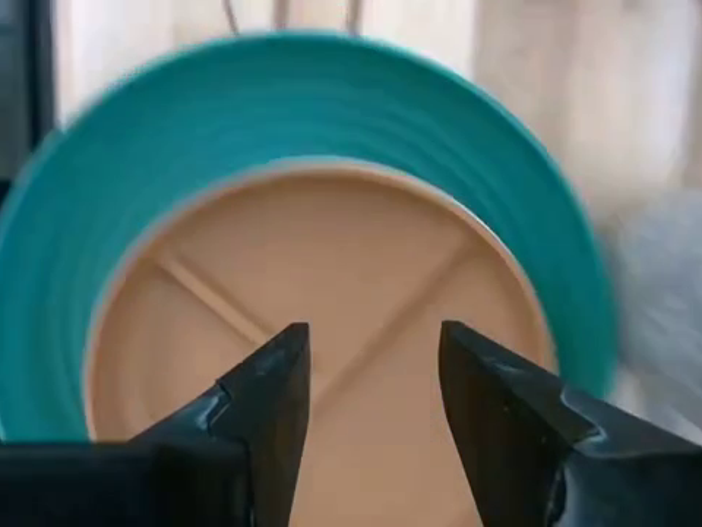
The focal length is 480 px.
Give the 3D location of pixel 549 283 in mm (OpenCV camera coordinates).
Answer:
(82, 8, 199)

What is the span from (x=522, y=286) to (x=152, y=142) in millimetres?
162

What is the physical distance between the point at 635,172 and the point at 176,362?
22.1cm

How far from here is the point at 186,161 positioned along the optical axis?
0.191 m

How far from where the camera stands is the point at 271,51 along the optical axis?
180 millimetres

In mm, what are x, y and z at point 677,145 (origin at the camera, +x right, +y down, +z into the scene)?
(144, -52, 212)

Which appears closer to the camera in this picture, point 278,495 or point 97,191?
point 278,495

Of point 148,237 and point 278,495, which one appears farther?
point 148,237

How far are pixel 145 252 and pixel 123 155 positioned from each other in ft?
0.131

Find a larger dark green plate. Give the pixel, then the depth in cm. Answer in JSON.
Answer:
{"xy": [60, 191], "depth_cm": 18.4}

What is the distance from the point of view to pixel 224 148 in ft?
0.632

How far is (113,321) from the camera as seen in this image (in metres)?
0.198

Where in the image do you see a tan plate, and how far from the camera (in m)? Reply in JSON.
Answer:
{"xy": [306, 278], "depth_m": 0.194}

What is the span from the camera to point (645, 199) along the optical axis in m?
0.215

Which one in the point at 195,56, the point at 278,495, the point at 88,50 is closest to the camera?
the point at 278,495

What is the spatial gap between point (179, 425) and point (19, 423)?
0.189 metres

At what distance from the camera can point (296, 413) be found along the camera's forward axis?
3.30 inches

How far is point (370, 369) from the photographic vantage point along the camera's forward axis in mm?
211

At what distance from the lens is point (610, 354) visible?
7.84 inches
